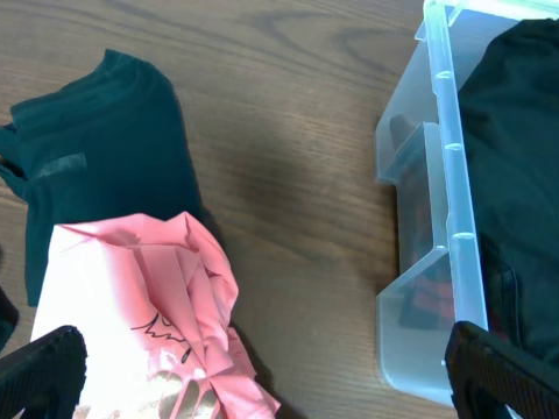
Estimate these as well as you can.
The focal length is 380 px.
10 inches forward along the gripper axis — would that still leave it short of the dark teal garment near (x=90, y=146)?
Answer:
no
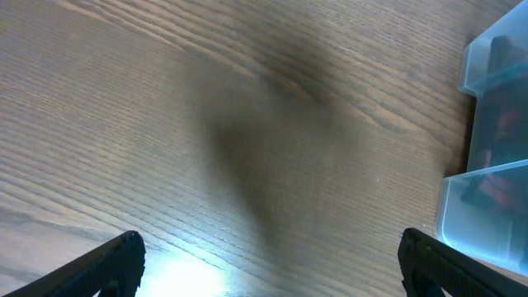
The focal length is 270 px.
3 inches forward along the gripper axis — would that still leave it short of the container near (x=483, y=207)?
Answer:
yes
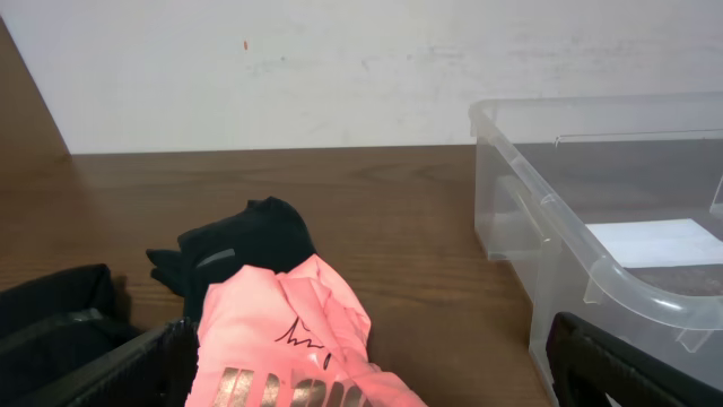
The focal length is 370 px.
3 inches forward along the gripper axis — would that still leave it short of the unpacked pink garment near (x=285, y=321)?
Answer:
yes
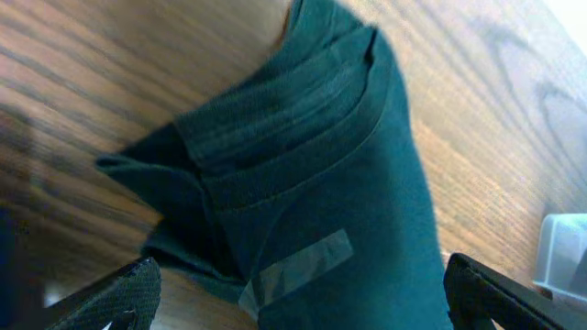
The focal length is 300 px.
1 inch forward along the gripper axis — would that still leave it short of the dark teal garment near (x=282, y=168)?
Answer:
yes
